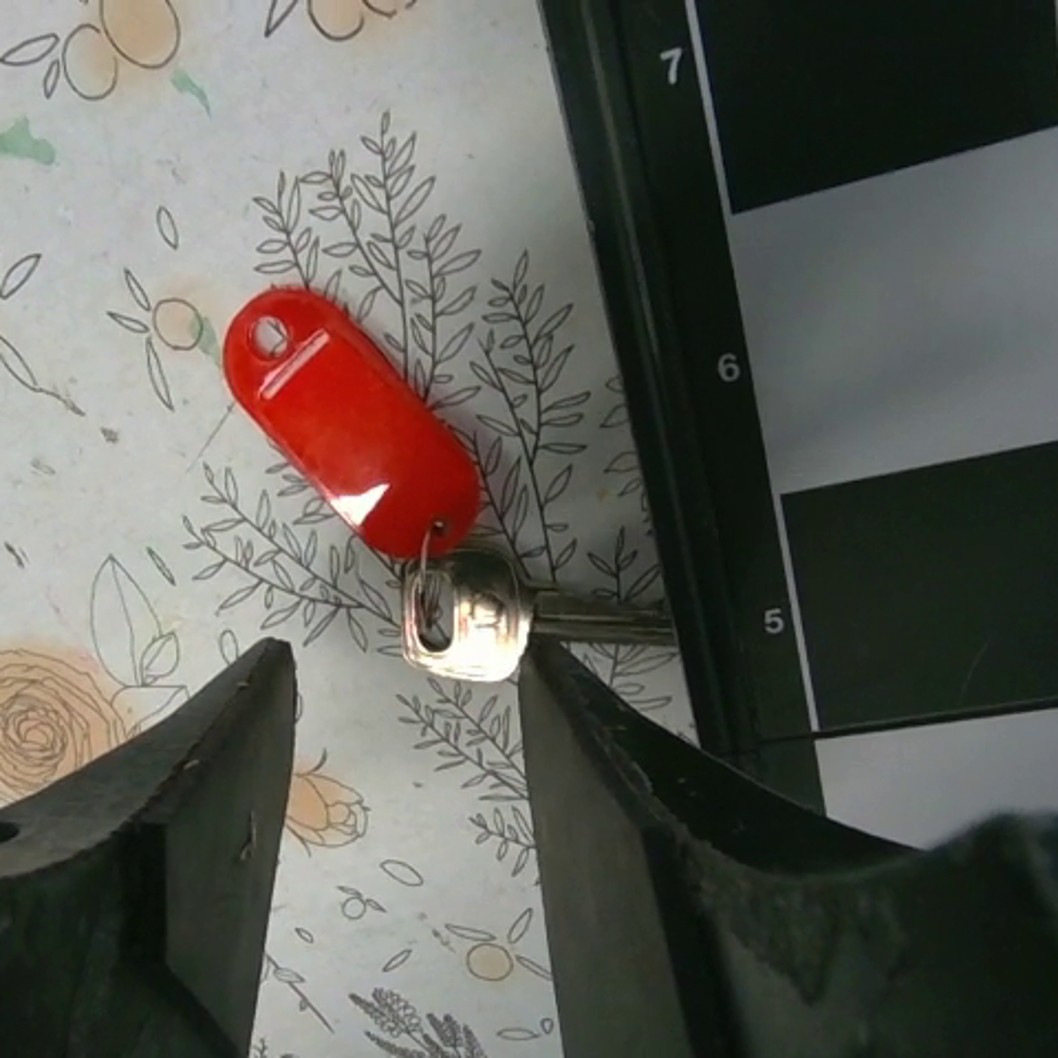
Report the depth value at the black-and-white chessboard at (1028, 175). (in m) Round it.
0.10 m
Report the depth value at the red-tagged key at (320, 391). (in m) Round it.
0.15 m
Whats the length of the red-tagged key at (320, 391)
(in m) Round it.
0.05 m
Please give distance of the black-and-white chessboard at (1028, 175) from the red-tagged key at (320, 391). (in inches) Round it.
4 in
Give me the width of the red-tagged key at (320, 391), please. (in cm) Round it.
2 cm
